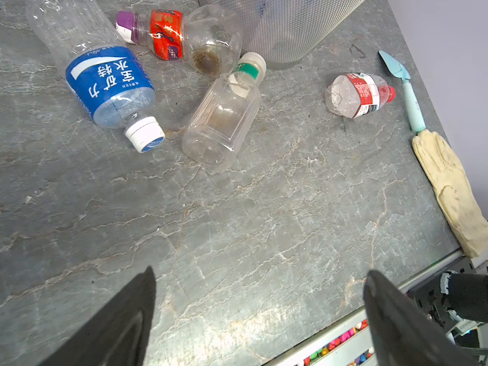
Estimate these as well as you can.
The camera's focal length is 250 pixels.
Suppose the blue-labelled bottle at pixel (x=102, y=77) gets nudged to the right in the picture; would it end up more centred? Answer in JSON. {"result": "yes"}
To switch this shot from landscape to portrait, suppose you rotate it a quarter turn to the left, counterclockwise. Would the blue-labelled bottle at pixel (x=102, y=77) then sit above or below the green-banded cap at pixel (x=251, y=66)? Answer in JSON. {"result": "below"}
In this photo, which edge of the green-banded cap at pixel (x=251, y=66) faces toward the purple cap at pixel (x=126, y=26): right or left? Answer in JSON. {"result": "left"}
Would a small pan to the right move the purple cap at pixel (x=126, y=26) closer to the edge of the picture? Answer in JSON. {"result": "yes"}
